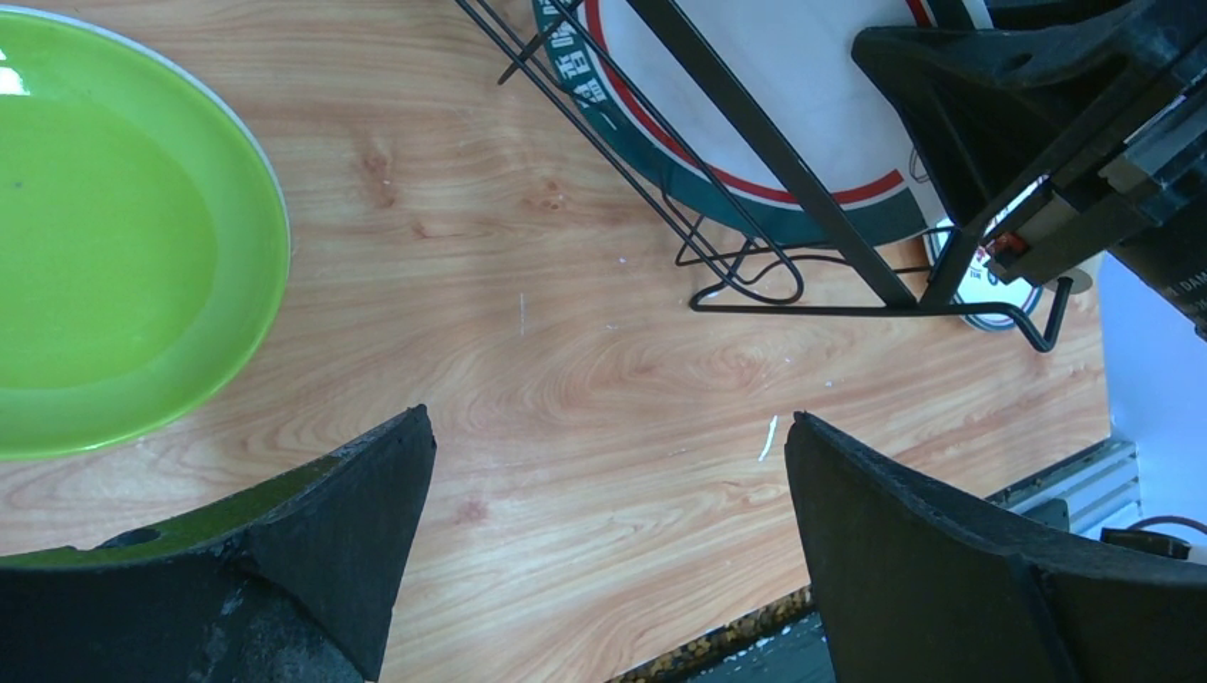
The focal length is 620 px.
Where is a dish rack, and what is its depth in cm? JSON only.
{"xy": [739, 273], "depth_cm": 40.7}
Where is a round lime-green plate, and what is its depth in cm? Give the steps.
Position in the image: (144, 224)
Opposite edges: (144, 47), (144, 431)
Size in the image = 431 − 47 = 384 px
True size ≈ 14.1 cm
Distance = focal length × true size / size in the image = 620 × 14.1 / 384 = 22.8 cm
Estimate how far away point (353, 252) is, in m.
0.28
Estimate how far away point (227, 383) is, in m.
0.26
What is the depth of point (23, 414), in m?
0.21
